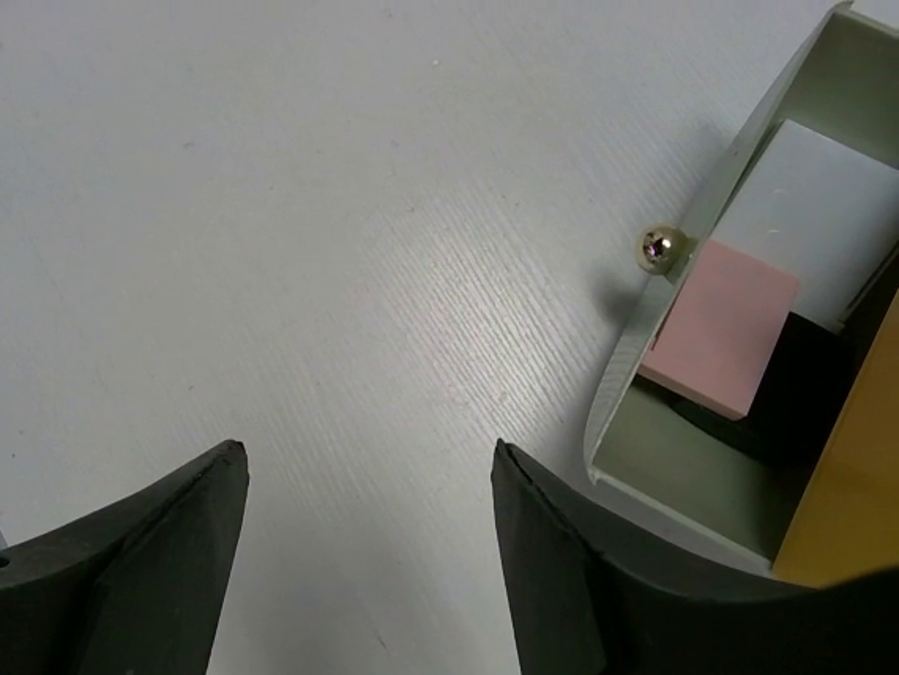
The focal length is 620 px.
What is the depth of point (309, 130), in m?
0.357
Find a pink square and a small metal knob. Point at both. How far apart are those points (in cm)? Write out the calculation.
Pink square: pixel (712, 350), depth ≈ 27.0 cm
Small metal knob: pixel (663, 245), depth ≈ 27.1 cm
Difference in the image plane ≈ 5.1 cm
Depth difference = 27.1 − 27.0 = 0.1 cm
Straight-line distance = √(difference in the image plane² + depth difference²) = √(5.1² + 0.1²) = 5.1 cm
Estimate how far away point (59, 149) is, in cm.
36.8
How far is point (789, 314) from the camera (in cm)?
27.8
